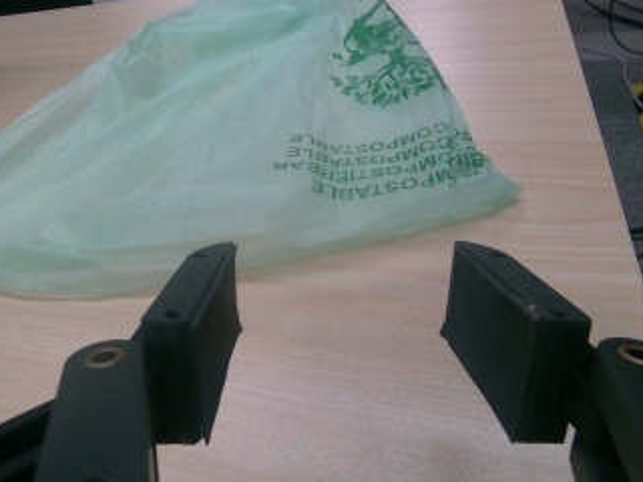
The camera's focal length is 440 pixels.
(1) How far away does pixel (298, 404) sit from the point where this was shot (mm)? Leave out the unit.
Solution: 152
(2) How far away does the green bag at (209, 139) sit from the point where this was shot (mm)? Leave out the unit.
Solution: 276
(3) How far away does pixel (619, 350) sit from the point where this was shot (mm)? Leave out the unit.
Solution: 69
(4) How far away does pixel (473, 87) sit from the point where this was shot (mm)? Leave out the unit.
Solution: 271
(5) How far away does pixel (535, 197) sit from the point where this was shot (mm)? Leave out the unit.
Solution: 200
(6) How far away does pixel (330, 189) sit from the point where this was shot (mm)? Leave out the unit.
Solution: 218
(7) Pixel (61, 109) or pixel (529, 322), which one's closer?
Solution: pixel (529, 322)
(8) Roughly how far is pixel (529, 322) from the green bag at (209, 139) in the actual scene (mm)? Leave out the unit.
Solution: 242
